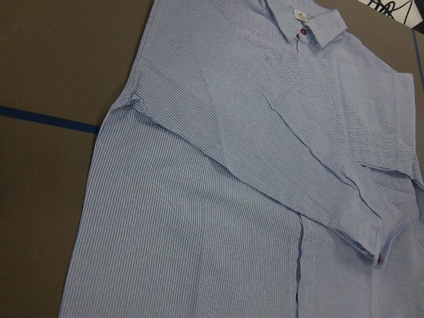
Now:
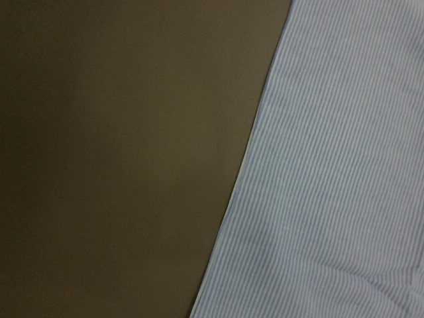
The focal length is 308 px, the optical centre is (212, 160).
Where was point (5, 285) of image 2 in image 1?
out of view
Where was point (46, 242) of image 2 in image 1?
out of view
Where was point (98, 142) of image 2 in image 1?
out of view
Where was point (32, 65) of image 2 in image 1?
out of view
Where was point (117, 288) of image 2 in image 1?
out of view
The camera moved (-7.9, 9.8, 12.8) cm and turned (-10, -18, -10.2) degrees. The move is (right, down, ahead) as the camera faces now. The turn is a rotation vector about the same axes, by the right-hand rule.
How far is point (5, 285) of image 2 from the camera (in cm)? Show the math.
Same point in image 1: out of view, so can't triangulate
Depth ≈ 16.7 cm
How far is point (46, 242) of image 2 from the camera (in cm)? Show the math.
Same point in image 1: out of view, so can't triangulate
Depth ≈ 17.2 cm
